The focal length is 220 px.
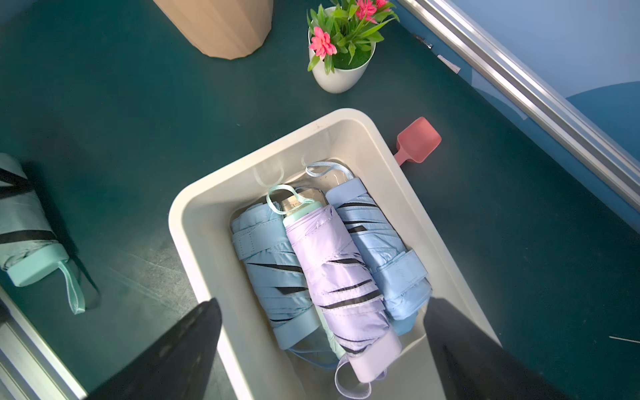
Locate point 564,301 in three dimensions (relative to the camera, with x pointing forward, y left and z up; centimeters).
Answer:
(36.2, -39.7, -16.8)

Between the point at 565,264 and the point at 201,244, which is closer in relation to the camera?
the point at 201,244

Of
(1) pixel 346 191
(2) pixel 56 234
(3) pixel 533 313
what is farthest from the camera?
(3) pixel 533 313

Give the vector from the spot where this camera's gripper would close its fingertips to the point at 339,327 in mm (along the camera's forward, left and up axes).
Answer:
(129, -15, -76)

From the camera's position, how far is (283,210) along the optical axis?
291mm

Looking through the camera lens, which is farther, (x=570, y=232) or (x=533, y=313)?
(x=570, y=232)

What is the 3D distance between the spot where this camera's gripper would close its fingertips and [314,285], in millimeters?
137

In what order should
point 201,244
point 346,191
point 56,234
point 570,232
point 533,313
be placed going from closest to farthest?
point 201,244
point 346,191
point 56,234
point 533,313
point 570,232

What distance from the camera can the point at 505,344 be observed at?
34.3cm

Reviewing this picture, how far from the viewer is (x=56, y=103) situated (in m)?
0.354

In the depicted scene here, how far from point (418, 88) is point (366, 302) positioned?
1.192 feet

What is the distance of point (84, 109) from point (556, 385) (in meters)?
0.833

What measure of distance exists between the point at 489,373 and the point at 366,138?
0.688 ft

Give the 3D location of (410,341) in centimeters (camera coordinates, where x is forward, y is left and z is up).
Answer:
(30.7, -12.5, -19.2)

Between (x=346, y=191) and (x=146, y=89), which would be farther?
(x=146, y=89)

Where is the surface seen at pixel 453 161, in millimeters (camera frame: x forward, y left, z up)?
(390, -234, 48)

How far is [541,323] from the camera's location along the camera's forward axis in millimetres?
353

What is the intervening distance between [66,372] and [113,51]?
450 mm

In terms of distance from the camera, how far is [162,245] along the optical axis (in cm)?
33.0

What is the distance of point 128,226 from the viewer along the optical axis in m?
0.331

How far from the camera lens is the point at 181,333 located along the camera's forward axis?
0.075 m

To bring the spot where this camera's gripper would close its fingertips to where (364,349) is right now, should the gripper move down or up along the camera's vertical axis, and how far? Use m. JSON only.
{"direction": "down", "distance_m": 0.094}

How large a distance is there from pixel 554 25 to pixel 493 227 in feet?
0.911

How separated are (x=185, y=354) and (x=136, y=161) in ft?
1.232

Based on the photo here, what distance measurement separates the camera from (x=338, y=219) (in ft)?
0.808

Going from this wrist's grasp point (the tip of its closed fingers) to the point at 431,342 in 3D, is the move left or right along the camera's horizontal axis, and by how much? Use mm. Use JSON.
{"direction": "right", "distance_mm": 40}

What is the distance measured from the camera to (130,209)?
335 mm
